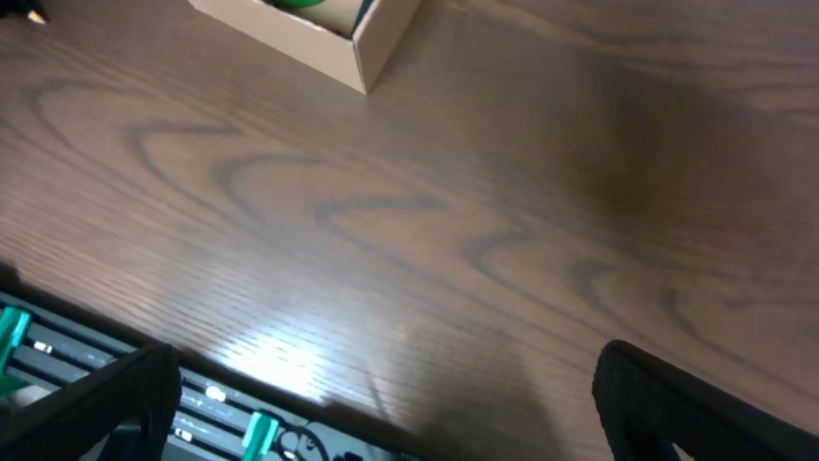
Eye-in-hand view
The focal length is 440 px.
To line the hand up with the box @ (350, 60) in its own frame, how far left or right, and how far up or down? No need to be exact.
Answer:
Left 3 cm; up 4 cm
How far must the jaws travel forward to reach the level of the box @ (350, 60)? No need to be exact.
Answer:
29 cm
